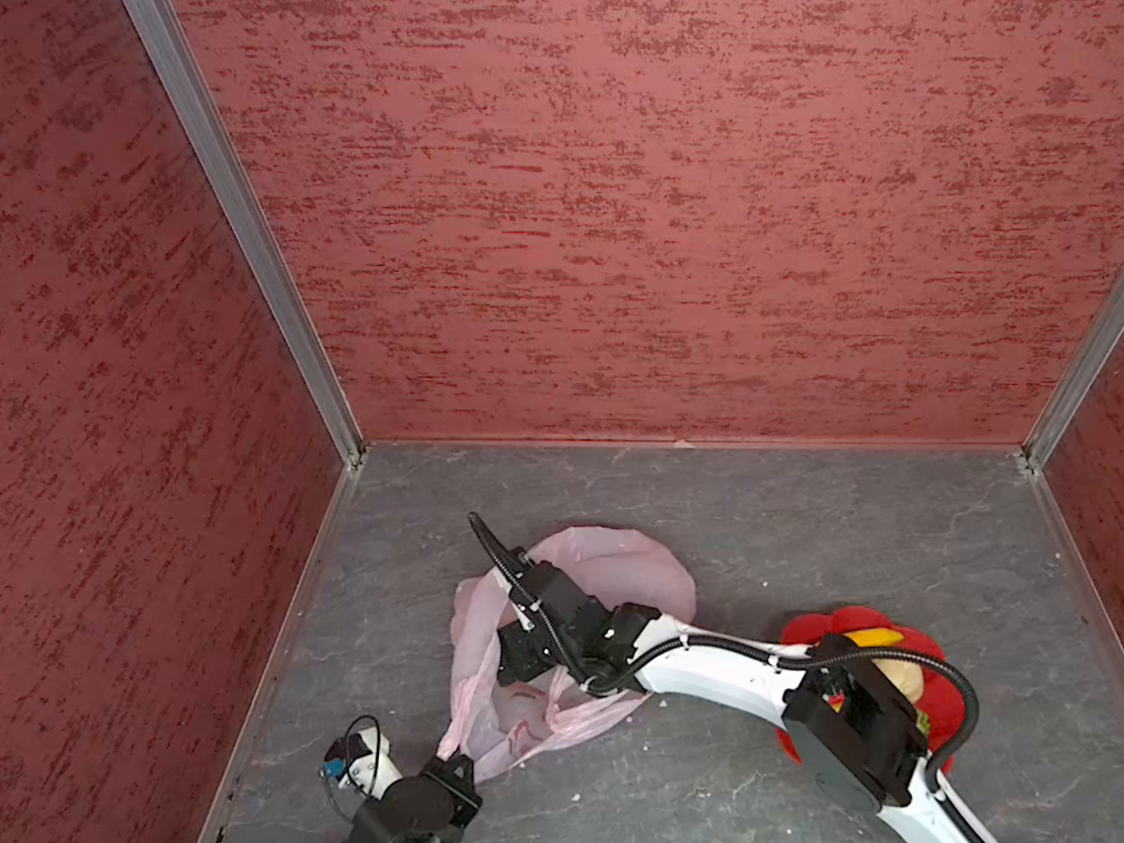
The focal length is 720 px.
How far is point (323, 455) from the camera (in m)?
1.201
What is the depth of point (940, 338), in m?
1.100
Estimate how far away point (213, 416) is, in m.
0.895
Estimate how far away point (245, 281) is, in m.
0.973
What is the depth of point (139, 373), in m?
0.770
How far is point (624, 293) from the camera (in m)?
1.036
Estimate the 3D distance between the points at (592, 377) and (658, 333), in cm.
13.6
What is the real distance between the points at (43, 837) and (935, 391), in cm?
124.3
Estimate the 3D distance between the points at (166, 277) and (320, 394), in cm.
37.0
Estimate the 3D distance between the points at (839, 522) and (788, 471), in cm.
12.9
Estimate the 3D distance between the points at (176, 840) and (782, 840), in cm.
70.6
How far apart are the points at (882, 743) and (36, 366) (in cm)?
80.5
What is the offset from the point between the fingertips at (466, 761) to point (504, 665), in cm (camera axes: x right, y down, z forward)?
2.6, -8.9, 6.5
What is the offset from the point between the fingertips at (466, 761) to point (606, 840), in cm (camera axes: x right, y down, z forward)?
14.7, 11.2, 5.7
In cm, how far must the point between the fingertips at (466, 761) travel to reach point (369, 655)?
29.3
